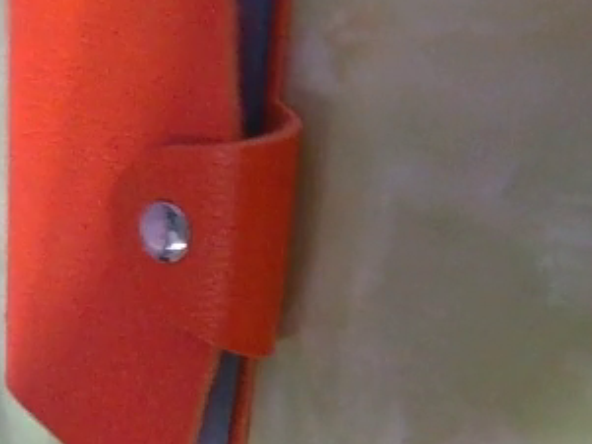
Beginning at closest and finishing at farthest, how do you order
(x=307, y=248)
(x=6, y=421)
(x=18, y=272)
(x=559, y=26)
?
1. (x=559, y=26)
2. (x=307, y=248)
3. (x=18, y=272)
4. (x=6, y=421)

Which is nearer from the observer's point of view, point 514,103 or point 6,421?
point 514,103

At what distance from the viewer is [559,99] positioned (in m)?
0.095

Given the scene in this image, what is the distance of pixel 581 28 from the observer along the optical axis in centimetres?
9.3

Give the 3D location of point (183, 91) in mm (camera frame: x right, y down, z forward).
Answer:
(-17, -20, 115)

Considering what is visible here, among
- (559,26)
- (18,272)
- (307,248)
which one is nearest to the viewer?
(559,26)

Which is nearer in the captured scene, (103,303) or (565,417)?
(565,417)

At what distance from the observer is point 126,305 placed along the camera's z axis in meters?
0.132

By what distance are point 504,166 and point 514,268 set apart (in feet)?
0.044

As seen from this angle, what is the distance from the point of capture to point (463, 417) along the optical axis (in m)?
0.109

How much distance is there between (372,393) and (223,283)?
2.9 cm

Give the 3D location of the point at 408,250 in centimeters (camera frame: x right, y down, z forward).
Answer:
(1.6, 0.4, 11.2)

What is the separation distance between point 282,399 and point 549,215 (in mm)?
58

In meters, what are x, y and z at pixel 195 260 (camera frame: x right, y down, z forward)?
(-0.016, 0.006, 0.118)

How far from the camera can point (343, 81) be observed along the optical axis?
116mm

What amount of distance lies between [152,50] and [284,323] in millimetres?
50

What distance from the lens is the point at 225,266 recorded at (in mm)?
115

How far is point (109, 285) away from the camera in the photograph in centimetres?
13.5

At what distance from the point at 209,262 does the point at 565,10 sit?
5.9 cm

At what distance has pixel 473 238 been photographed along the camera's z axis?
0.105m

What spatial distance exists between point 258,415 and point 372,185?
5.0 centimetres

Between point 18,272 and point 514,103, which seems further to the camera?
point 18,272

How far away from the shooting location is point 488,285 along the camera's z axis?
104mm
